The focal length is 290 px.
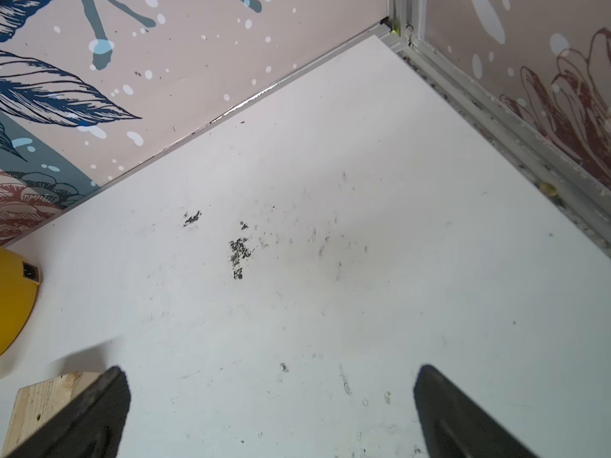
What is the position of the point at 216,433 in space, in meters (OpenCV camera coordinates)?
(-0.082, 0.172, 0.260)

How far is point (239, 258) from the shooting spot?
329 mm

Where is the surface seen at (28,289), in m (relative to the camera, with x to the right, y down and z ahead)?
(-0.393, 0.080, 0.367)

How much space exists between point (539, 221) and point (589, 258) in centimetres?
3.9

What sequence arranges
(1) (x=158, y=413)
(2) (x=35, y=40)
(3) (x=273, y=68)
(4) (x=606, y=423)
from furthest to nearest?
(3) (x=273, y=68), (2) (x=35, y=40), (1) (x=158, y=413), (4) (x=606, y=423)

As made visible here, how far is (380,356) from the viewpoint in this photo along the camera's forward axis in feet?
0.843

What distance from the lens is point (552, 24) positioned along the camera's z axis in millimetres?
273

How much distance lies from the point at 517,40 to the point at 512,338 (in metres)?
0.271

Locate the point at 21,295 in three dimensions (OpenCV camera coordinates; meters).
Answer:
(-0.392, 0.086, 0.356)

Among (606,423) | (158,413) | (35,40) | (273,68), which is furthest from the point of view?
(273,68)

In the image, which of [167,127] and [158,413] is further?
[167,127]

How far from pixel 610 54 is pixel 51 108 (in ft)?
2.004

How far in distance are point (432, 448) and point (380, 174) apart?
0.882 feet

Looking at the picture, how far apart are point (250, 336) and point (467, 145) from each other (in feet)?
0.939

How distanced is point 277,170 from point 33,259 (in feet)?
1.382

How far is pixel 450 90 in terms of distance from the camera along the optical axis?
386 mm

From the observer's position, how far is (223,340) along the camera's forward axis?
29.3cm

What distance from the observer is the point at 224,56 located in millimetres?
411

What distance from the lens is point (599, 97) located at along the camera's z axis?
0.269 meters

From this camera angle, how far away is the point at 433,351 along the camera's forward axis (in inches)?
9.87

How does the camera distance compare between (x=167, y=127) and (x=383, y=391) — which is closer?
(x=383, y=391)

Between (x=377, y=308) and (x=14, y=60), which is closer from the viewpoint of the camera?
(x=377, y=308)

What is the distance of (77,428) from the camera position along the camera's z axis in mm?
64
